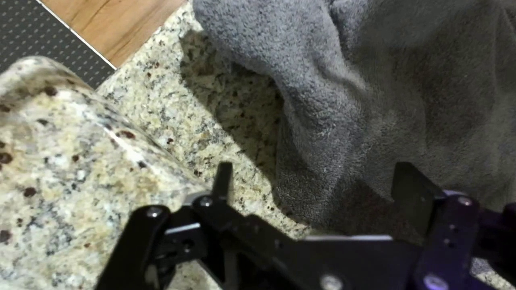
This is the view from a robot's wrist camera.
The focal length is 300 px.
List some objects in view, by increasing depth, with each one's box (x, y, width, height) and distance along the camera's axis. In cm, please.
1. gray towel: [193, 0, 323, 238]; 24.1 cm
2. dark gray mat: [0, 0, 115, 89]; 97.8 cm

